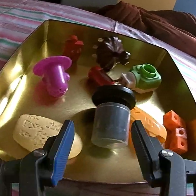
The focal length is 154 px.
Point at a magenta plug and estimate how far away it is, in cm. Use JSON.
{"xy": [53, 74], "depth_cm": 19.0}
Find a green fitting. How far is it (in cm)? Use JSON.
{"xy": [147, 78], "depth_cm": 25.1}
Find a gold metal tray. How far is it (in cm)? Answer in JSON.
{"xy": [6, 83], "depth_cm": 17.3}
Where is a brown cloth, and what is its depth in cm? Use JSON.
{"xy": [166, 28], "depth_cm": 50.7}
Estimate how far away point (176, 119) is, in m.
0.208
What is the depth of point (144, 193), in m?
0.146
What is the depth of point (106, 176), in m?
0.154
